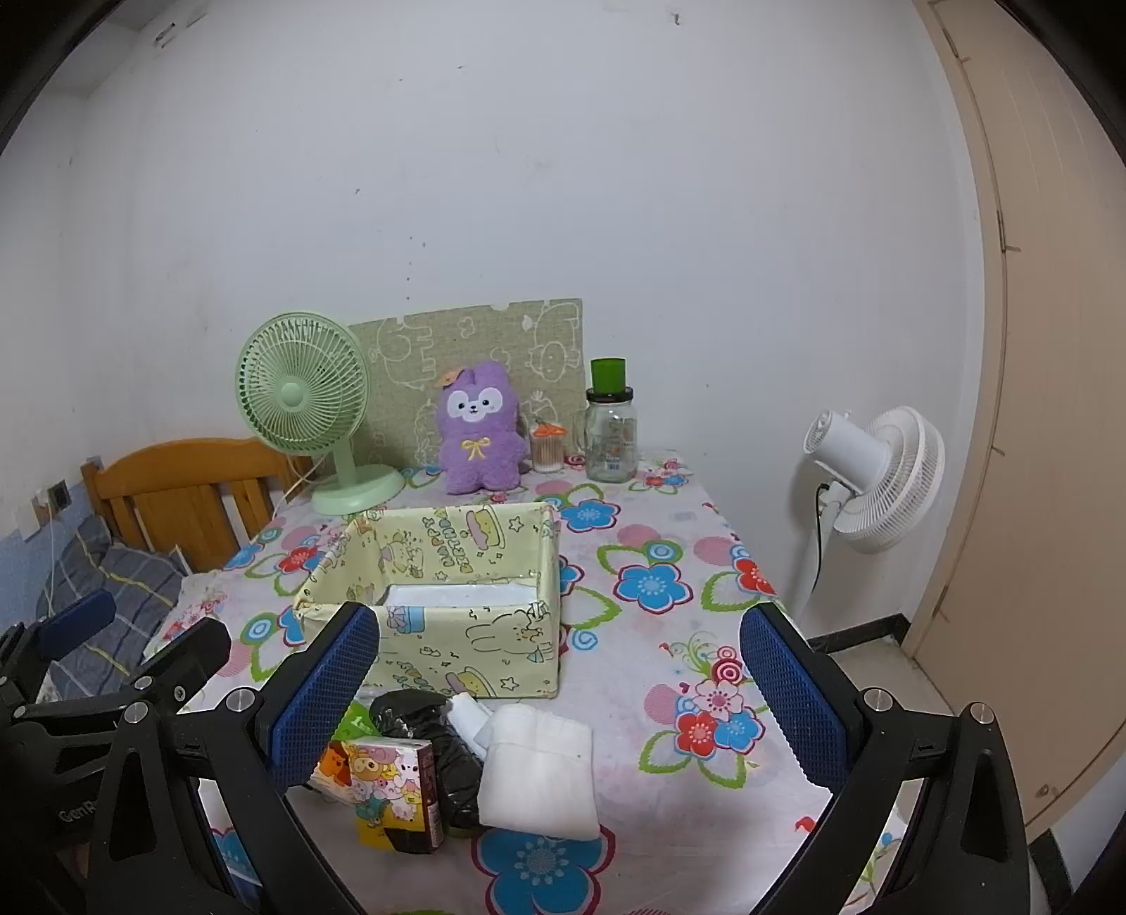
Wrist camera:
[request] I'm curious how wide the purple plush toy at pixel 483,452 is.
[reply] 12.6 centimetres.
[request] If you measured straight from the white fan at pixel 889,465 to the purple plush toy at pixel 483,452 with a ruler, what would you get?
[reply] 70.0 centimetres.
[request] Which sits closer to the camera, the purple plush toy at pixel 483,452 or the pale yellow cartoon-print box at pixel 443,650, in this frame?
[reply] The pale yellow cartoon-print box.
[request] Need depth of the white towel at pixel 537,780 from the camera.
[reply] 21.2 centimetres.
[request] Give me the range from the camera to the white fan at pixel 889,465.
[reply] 60.4 centimetres.
